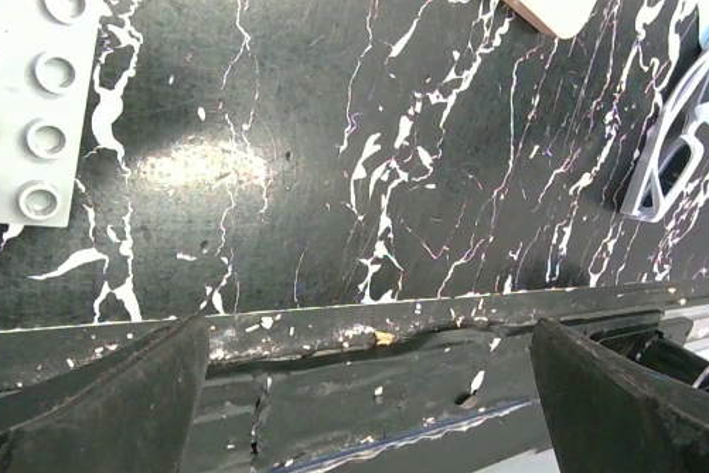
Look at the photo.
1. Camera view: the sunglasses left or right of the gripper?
My answer: right.
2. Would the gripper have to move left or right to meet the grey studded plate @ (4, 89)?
My answer: left.
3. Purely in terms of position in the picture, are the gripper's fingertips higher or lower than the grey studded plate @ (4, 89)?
The gripper's fingertips are lower in the picture.
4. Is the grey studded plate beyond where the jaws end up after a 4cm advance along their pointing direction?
nope
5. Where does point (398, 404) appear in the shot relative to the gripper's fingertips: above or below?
Point (398, 404) appears below the gripper's fingertips in the shot.
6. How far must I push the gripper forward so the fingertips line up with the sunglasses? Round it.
23cm forward.
